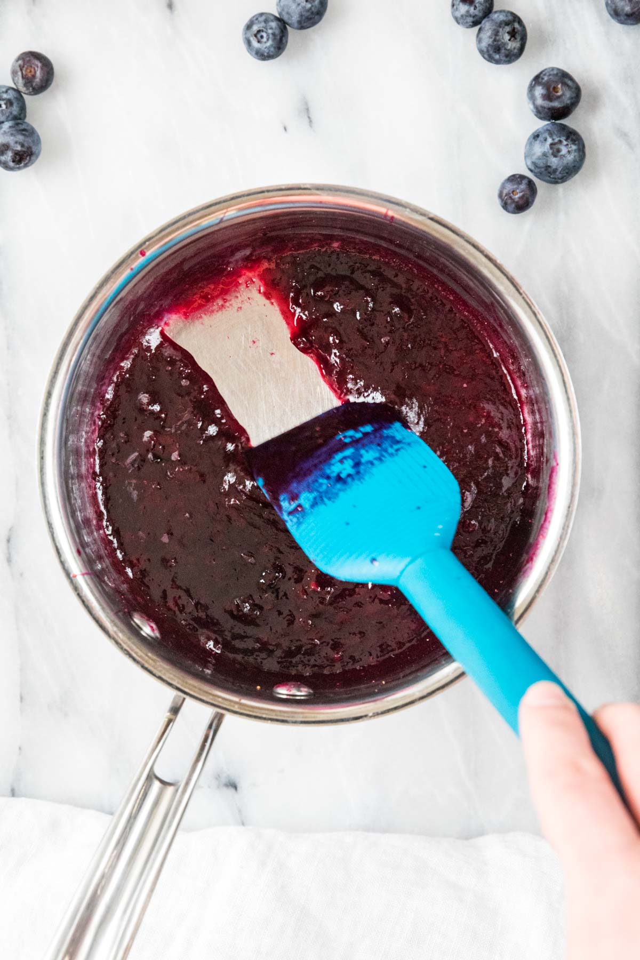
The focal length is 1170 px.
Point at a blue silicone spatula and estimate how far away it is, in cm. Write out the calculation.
Pixel: (399, 538)
Opposite edges: (298, 426), (621, 792)
Apparent span = sqrt((621 - 298)^2 + (792 - 426)^2) = 488 px
Real span ≈ 14.3 cm
Distance = focal length * real span / apparent span = 1170 * 14.3 / 488 = 34.3 cm
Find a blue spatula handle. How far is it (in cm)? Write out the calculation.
Pixel: (485, 641)
Opposite edges: (412, 562), (623, 797)
Apparent span = sqrt((623 - 412)^2 + (797 - 562)^2) = 316 px
Real span ≈ 8.1 cm
Distance = focal length * real span / apparent span = 1170 * 8.1 / 316 = 30.0 cm
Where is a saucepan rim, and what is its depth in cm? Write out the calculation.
Pixel: (269, 204)
Opposite edges: (57, 557), (545, 326)
Apparent span = sqrt((545 - 57)^2 + (557 - 326)^2) = 540 px
Real span ≈ 16.4 cm
Distance = focal length * real span / apparent span = 1170 * 16.4 / 540 = 35.5 cm
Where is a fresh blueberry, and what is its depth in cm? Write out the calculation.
Pixel: (554, 153)
Opposite edges: (530, 170), (580, 135)
Apparent span = sqrt((580 - 530)^2 + (170 - 135)^2) = 61 px
Real span ≈ 2.0 cm
Distance = focal length * real span / apparent span = 1170 * 2.0 / 61 = 38.4 cm
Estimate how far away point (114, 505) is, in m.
0.368
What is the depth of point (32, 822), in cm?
43.2
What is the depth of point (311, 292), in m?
0.364
